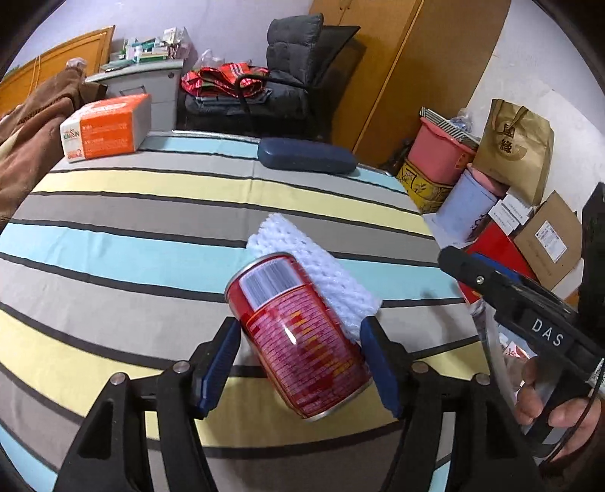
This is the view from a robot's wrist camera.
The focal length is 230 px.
Let me check the distance from the spot at pixel [144, 97] to the spot at pixel [472, 114]. Report lengths in inches. -> 46.7 inches
the depth at the tilted red can at [298, 337]? Report lengths in inches. -> 3.9 inches
How far into the scene is the spot at pixel [449, 132], counting from the camera? Report lengths in inches. -> 23.6 inches
Determine whether the spot at pixel [472, 114] or the spot at pixel [144, 97] is closer to the camera. -> the spot at pixel [144, 97]
How far is the spot at pixel [419, 130] from me, looking through this camera? Report lengths in inches. -> 29.4 inches
